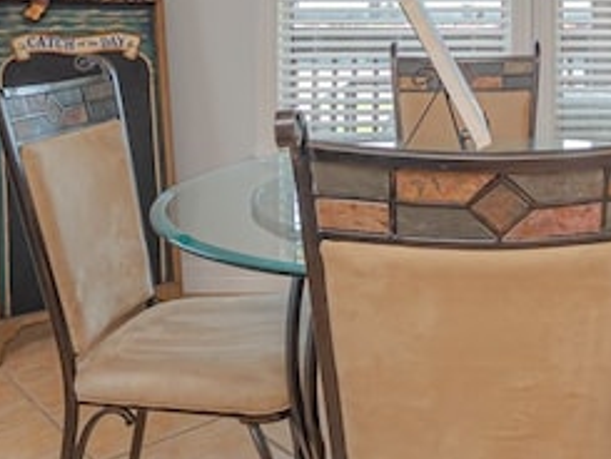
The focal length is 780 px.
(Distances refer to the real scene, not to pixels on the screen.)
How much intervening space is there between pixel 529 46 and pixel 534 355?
2.45 meters

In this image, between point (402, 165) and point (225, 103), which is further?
point (225, 103)

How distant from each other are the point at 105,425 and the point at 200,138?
4.42 ft

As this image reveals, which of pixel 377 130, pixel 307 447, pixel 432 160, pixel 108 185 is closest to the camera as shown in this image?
pixel 432 160

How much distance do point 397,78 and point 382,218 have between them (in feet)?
5.70

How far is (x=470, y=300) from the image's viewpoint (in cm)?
87

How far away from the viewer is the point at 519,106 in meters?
2.48

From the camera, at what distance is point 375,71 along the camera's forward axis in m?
3.18

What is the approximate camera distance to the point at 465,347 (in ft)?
2.94

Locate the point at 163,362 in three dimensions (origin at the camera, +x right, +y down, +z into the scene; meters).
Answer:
(-0.25, 0.24, 1.51)

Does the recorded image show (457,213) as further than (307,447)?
No

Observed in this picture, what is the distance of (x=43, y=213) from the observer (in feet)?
4.91

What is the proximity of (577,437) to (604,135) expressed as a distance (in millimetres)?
2290

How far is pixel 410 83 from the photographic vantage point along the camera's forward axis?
8.25ft

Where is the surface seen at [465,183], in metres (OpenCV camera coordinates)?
(0.18, -0.05, 0.83)

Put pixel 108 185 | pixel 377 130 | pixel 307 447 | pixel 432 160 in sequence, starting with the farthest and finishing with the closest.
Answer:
pixel 377 130 → pixel 108 185 → pixel 307 447 → pixel 432 160

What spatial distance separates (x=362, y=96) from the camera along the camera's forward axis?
3.19 metres

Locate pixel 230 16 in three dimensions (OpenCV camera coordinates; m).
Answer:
(-0.30, -0.88, 3.22)

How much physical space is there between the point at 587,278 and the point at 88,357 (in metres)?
1.02

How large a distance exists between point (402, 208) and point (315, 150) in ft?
0.38

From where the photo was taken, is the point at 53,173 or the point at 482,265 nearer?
the point at 482,265

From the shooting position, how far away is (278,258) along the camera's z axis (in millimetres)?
1269

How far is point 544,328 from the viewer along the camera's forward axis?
88 centimetres
